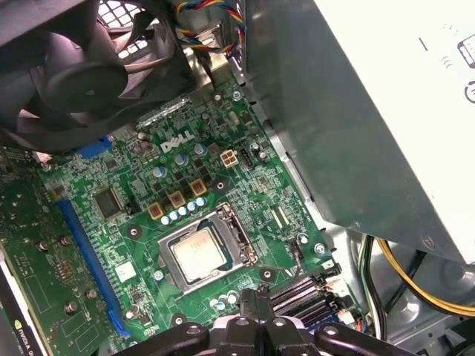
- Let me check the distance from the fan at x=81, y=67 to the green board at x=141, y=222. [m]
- 0.134 metres.
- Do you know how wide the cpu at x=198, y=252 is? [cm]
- 3.3 centimetres.
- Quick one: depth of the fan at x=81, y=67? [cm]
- 11.7 centimetres.
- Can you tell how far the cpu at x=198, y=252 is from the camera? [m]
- 0.217 metres.
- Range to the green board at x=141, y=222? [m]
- 0.226 metres.
